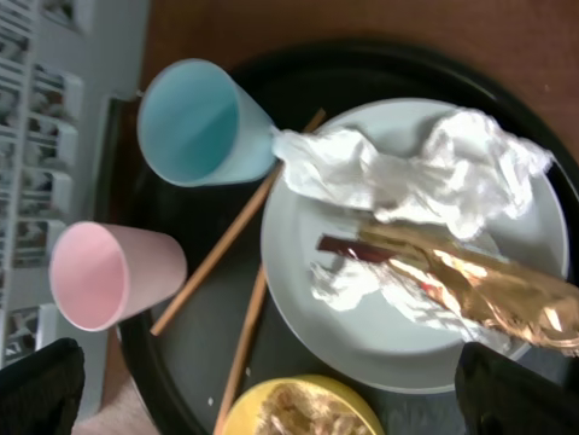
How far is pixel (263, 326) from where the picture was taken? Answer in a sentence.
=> The camera sees pixel (263, 326) at a depth of 31.2 centimetres.
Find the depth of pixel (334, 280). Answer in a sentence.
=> In camera coordinates, pixel (334, 280) has a depth of 28.5 centimetres.
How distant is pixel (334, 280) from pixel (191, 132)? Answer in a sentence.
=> Pixel (191, 132) and pixel (334, 280) are 15.1 centimetres apart.
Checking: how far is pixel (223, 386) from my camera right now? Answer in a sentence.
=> In this image, the depth of pixel (223, 386) is roughly 32.5 centimetres.
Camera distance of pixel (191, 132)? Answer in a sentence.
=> Measured from the camera, pixel (191, 132) is 28.5 centimetres away.
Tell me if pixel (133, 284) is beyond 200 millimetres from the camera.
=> Yes.
